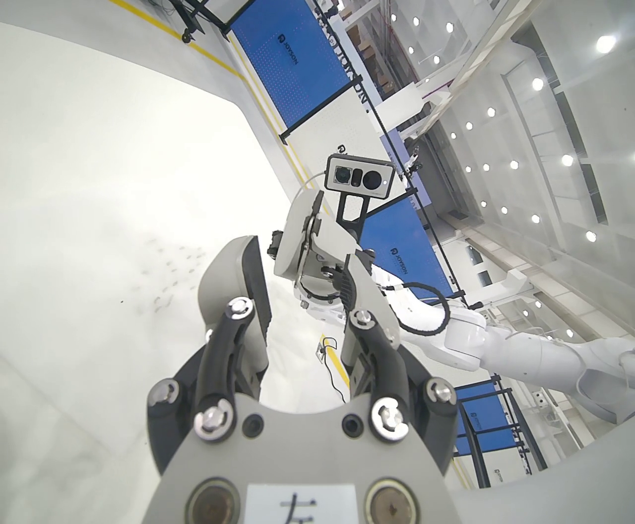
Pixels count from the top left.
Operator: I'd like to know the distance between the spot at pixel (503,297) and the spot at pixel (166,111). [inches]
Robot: Around 255.6 in, point to point.
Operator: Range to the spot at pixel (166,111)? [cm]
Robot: 35.8 cm or so.
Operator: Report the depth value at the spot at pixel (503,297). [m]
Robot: I'd say 4.983 m.
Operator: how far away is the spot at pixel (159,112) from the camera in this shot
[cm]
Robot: Its depth is about 34.4 cm.
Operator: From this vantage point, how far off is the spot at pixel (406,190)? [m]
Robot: I'd say 2.694 m.
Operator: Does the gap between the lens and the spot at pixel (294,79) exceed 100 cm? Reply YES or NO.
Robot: YES
